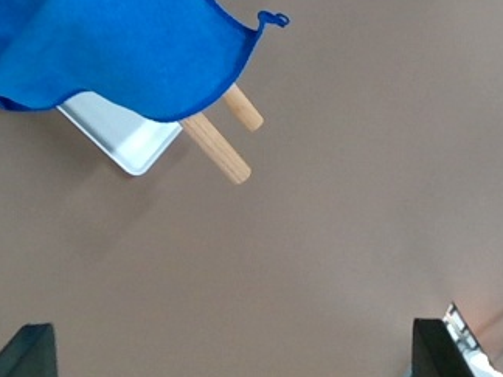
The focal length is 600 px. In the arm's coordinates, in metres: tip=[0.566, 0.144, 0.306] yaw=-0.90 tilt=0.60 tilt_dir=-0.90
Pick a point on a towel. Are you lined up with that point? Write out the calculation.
Towel: at (89, 5)
Spot straight below the gripper: (11, 164)
Gap right in the image: about 0.016 m
Gap up in the image: about 0.101 m
Image right, in the arm's axes = (cos(yaw), sin(yaw)) = (cos(-0.90), sin(-0.90)) = (0.622, -0.783)
Image up, in the arm's axes = (-sin(yaw), cos(yaw)) = (0.783, 0.622)
Move = gap right * image right + gap up * image up = 0.016 * (0.622, -0.783) + 0.101 * (0.783, 0.622) = (0.089, 0.050) m
Target = tip + move = (0.566, 0.144) + (0.089, 0.050) = (0.655, 0.194) m
Length of the move = sqrt(0.089^2 + 0.050^2) = 0.102 m
Lined up (within 0.02 m)? 0.102 >= 0.02, so no
